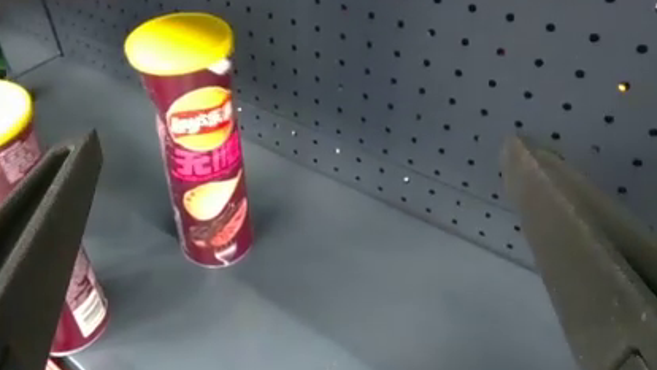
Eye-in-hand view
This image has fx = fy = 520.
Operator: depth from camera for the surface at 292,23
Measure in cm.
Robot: Depth: 45.8 cm.
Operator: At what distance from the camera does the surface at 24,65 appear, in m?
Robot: Looks like 0.711 m.
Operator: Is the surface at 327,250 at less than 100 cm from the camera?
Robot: yep
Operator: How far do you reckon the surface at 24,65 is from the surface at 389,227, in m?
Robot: 0.594 m or so.
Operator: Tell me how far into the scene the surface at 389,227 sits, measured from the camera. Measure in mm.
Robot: Looks like 490 mm.
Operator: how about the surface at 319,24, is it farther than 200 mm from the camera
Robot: yep
